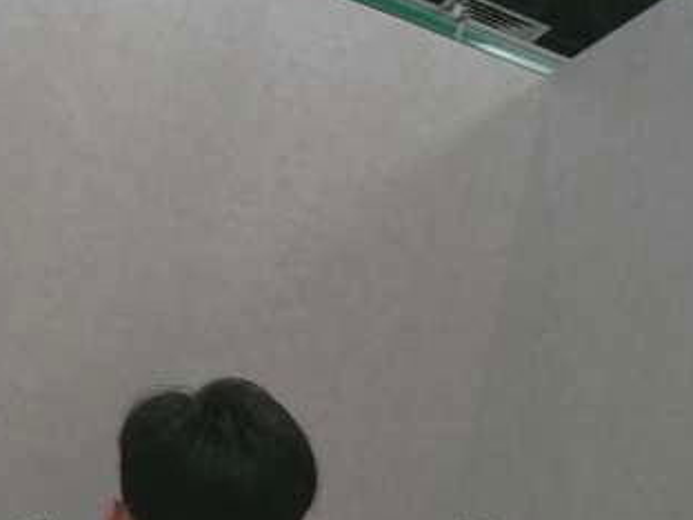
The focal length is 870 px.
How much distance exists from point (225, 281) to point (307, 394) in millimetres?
273

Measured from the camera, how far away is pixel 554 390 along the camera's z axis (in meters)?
1.613

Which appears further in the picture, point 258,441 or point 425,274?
point 425,274

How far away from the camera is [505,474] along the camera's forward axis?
5.438ft

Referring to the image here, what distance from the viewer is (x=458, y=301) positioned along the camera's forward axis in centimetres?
186.0

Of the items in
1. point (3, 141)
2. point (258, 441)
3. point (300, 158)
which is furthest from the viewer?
point (300, 158)

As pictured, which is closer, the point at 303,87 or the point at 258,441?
the point at 258,441

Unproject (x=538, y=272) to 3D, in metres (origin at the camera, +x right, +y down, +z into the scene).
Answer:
(0.370, 0.028, 1.794)

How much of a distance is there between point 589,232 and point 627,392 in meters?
0.358

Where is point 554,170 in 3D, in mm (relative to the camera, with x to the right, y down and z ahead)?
(412, -178, 1876)

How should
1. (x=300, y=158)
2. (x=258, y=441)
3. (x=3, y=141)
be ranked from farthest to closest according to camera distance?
(x=300, y=158), (x=3, y=141), (x=258, y=441)

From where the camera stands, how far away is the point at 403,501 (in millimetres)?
1736

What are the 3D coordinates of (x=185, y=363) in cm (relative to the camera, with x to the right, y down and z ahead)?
(-30.5, 19.6, 162.2)

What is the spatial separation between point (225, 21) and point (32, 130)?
45.3 centimetres

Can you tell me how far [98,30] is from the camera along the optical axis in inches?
66.04

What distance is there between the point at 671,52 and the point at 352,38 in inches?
23.80

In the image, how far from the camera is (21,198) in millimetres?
1562

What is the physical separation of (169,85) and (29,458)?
766 millimetres

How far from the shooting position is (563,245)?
1.742 metres

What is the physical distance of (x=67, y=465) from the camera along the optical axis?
1505mm

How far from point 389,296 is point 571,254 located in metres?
0.352

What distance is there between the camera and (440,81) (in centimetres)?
193.8
